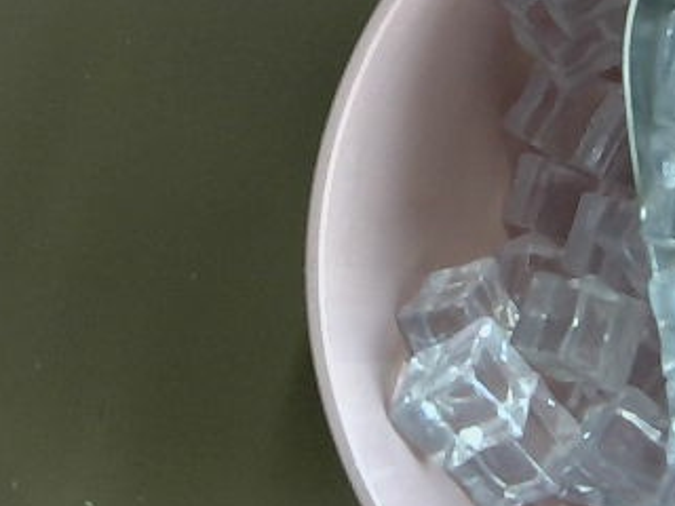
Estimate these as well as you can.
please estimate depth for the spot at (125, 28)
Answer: Approximately 11.6 inches
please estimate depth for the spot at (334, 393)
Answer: Approximately 7.7 inches
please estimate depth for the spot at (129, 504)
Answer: Approximately 12.2 inches
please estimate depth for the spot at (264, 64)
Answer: Approximately 11.4 inches
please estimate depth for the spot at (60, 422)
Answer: Approximately 12.2 inches
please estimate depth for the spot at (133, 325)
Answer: Approximately 11.9 inches
